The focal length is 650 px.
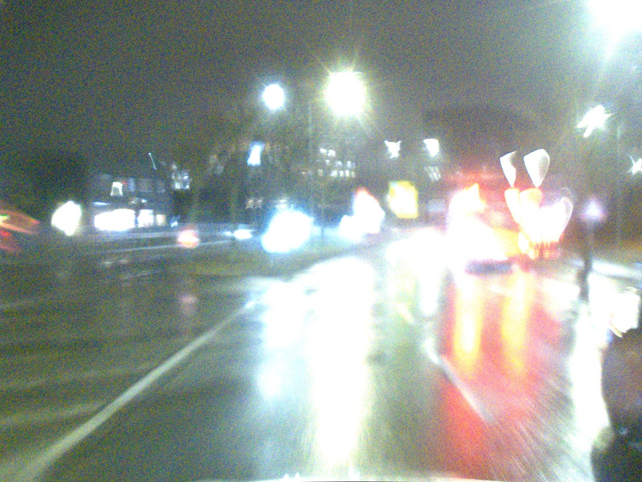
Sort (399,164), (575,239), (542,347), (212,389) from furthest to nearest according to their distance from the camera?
(399,164) > (575,239) > (542,347) > (212,389)

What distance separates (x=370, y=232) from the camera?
76.7 m

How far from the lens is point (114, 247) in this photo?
153 feet

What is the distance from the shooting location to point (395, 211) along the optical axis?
252ft

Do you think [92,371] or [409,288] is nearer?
[92,371]

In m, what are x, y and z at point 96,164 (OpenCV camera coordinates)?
(-13.10, -4.26, 38.54)

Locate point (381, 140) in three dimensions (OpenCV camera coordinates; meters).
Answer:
(7.10, -11.21, 75.89)

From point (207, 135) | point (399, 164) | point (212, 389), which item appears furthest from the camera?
point (399, 164)

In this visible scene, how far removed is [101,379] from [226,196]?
1896cm

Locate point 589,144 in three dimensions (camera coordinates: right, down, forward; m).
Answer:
(10.37, -3.54, 24.52)

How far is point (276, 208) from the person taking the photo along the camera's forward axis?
24.9 metres

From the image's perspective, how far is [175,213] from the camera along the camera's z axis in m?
25.1

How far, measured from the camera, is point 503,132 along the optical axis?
35.5 meters

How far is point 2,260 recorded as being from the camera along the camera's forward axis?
25.3m

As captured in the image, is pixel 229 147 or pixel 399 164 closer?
pixel 229 147

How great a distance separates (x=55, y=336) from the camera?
30.3 feet

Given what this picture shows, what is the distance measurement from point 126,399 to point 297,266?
1859 cm

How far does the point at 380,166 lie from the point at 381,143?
258cm

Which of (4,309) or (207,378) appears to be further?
(4,309)

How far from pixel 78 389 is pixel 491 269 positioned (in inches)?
933

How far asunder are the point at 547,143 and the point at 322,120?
1422 cm

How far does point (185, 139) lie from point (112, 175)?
15393 mm

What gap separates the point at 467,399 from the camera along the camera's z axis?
239 inches
